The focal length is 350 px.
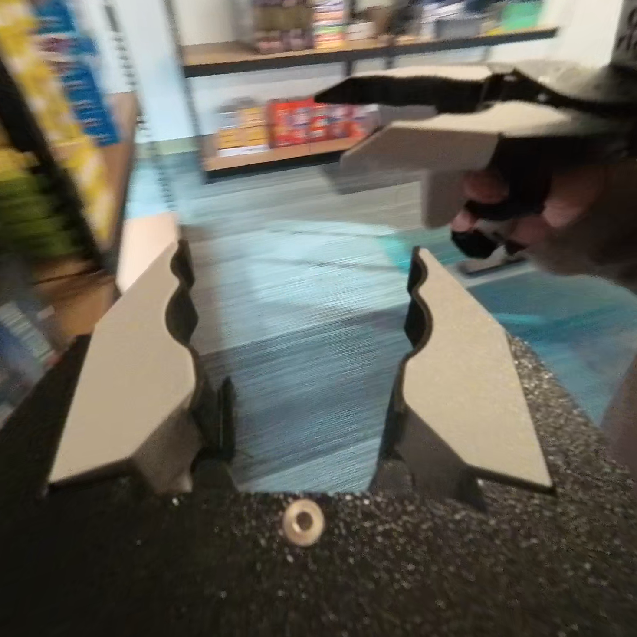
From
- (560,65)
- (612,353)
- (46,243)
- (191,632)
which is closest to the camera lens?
(191,632)

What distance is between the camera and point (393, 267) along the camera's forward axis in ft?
5.201

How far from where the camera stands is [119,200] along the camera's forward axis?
0.733 meters

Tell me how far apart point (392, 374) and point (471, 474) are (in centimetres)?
118.2

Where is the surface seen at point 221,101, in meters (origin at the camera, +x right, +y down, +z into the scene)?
(-0.705, -1.573, 2.325)

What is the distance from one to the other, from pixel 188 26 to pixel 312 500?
9.198 ft

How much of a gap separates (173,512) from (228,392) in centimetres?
113.5

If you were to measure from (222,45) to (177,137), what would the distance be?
71.7 centimetres

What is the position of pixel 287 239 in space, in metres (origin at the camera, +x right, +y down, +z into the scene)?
(-0.159, -0.406, 1.719)

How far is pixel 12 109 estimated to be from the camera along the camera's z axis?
1.186ft

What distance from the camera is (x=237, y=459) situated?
1.028 meters

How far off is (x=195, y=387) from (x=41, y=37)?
3.716ft

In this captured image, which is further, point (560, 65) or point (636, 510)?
point (560, 65)

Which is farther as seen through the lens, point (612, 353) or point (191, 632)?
point (612, 353)

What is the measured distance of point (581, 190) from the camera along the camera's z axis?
0.186 meters

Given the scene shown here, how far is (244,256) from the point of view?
1.631m

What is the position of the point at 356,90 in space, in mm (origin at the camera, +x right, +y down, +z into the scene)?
(21, -130, 187)

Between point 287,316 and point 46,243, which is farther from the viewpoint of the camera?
point 287,316

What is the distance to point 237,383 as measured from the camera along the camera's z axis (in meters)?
1.185

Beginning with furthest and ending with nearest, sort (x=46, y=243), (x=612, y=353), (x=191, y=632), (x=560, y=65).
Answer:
(x=612, y=353)
(x=46, y=243)
(x=560, y=65)
(x=191, y=632)

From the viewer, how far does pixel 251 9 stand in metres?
1.660

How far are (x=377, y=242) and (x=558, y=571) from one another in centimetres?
172.0

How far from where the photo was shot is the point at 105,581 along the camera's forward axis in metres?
0.047
